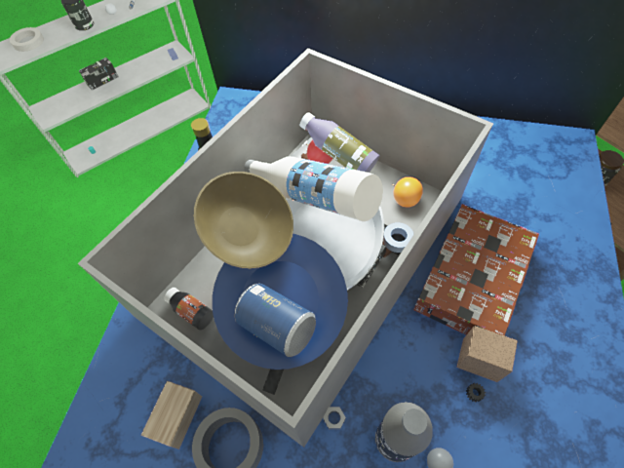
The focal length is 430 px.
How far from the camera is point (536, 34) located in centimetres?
87.8

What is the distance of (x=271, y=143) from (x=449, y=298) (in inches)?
19.07

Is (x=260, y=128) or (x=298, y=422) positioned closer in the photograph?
(x=298, y=422)

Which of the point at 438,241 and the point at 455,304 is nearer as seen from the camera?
the point at 455,304

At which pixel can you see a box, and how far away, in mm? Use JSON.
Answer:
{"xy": [487, 354], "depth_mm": 699}

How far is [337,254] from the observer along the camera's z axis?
2.627ft

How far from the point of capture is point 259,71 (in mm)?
1102

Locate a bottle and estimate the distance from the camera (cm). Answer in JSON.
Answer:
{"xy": [339, 144], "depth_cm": 79.9}

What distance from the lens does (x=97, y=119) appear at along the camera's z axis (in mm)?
2247

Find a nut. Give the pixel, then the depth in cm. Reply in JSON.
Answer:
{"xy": [329, 423], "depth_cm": 70.6}

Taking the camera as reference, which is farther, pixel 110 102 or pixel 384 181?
pixel 110 102

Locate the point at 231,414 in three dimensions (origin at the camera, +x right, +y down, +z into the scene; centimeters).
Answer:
(-12.8, 28.8, 69.0)

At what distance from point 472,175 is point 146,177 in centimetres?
155.0

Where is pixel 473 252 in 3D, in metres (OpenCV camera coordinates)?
(0.304, 0.034, 0.817)

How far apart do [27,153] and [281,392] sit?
205.0 centimetres

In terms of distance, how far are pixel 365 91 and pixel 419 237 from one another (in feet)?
1.216

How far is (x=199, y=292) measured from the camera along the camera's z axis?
0.853m

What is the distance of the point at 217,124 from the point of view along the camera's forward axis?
1.099 meters

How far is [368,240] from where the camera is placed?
2.573 feet

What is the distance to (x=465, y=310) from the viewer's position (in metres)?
0.757
